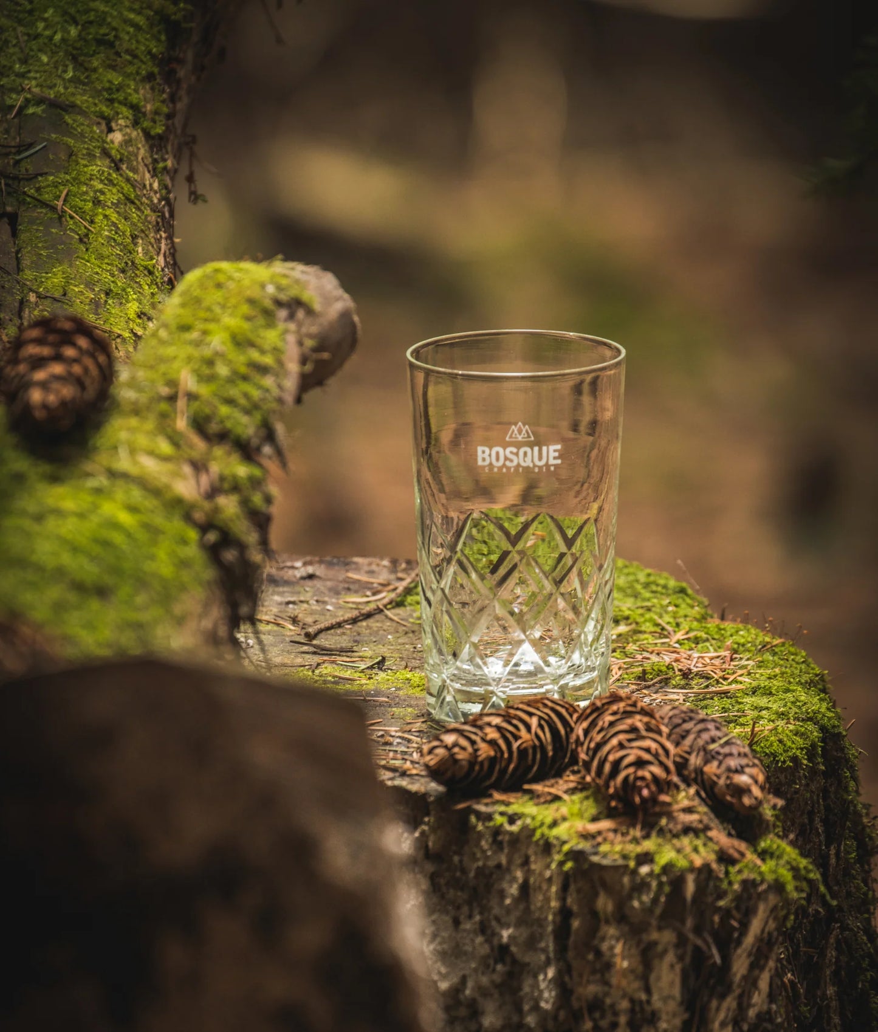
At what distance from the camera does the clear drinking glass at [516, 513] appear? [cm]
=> 56.2
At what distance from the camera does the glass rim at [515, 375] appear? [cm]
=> 54.5
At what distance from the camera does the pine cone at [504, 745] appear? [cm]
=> 53.7
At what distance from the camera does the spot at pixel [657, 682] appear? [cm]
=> 63.4
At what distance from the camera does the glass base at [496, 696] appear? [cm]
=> 57.5
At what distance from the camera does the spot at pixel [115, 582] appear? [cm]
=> 45.5
